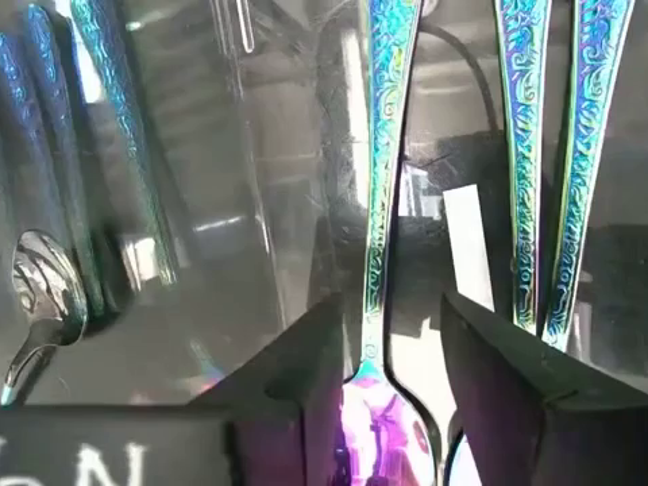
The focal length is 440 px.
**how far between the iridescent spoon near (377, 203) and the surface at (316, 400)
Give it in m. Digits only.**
0.070

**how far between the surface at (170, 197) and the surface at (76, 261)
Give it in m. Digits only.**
0.039

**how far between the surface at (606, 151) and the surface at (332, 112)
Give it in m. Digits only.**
0.074

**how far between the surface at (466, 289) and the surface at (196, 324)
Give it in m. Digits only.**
0.091

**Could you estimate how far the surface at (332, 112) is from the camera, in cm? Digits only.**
12.9

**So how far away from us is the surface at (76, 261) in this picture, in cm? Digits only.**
15.4

